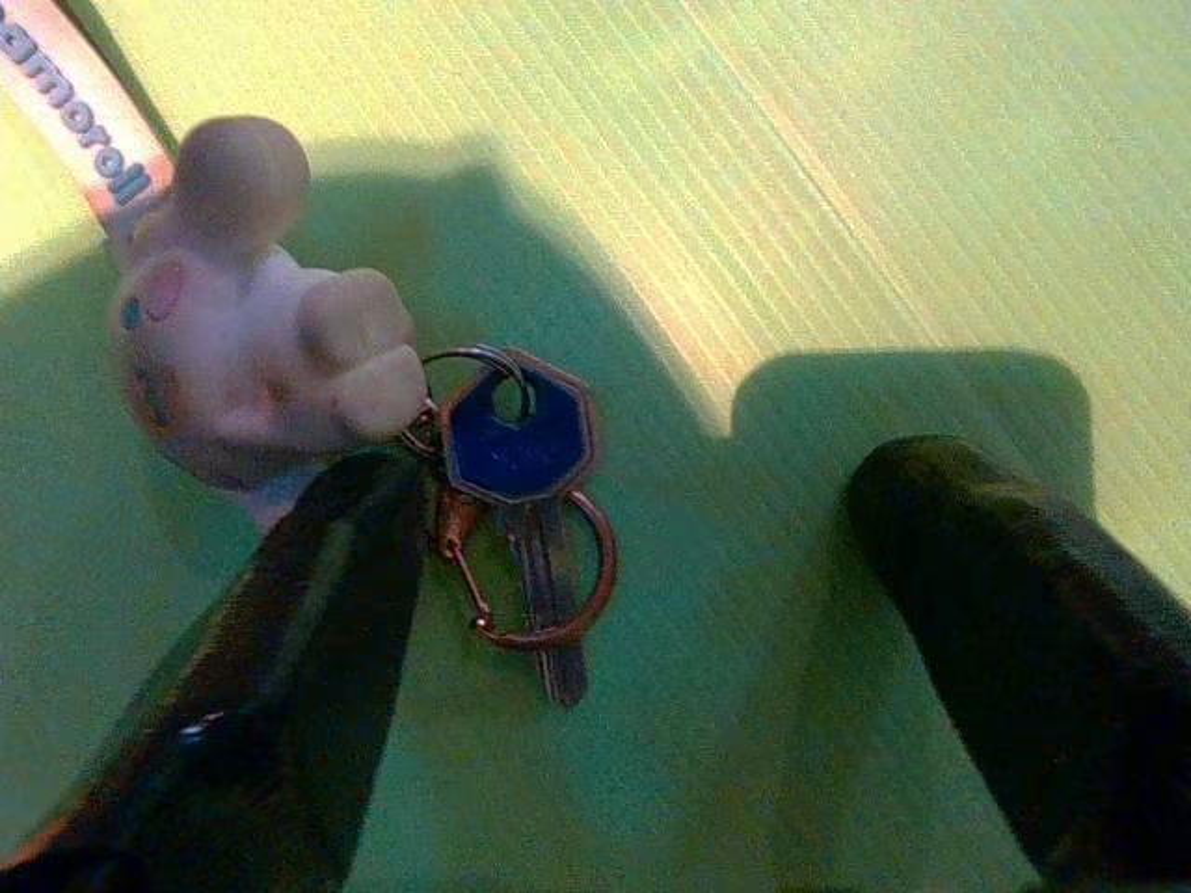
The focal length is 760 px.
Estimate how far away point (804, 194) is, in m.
0.102
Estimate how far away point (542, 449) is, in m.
0.099
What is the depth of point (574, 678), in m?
0.102
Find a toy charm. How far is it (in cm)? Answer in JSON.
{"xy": [244, 335], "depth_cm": 8.8}
